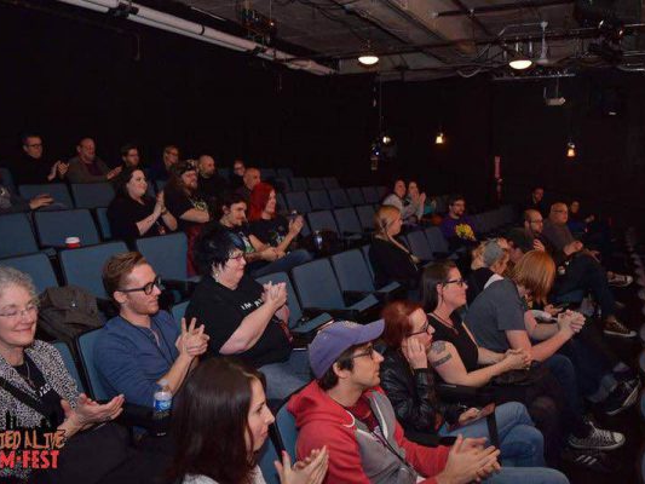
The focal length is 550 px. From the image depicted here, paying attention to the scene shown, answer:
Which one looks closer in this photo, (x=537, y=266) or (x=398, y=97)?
(x=537, y=266)

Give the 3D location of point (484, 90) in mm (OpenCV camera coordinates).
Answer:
(3469, -3248, 11848)

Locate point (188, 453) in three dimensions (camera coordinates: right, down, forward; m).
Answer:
(-0.32, 0.51, 1.33)

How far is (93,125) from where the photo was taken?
680 centimetres

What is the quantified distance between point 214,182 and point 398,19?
3.19m

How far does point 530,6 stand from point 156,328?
23.2 feet

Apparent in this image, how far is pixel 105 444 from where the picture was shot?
6.28 ft

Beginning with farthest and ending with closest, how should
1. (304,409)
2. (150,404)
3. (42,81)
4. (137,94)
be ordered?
(137,94) > (42,81) > (150,404) > (304,409)

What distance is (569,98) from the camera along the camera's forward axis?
11.3 m

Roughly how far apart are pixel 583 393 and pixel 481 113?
9.20 metres

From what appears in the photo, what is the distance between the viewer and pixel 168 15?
629 centimetres

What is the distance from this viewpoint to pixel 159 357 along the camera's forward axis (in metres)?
2.32

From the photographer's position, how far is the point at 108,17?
6.69 meters

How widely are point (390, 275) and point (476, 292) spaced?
1.03 m

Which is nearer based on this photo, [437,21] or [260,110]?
[437,21]

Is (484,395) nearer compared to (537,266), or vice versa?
(484,395)

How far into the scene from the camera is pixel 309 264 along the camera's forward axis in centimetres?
395

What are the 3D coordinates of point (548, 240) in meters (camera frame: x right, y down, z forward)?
(2.78, -0.02, 6.80)

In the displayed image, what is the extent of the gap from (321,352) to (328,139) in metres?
10.5

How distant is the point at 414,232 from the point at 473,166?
269 inches

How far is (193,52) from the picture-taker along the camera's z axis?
26.7ft

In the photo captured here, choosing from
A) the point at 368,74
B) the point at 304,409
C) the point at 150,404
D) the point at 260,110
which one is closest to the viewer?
the point at 304,409

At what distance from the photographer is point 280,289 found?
2607mm
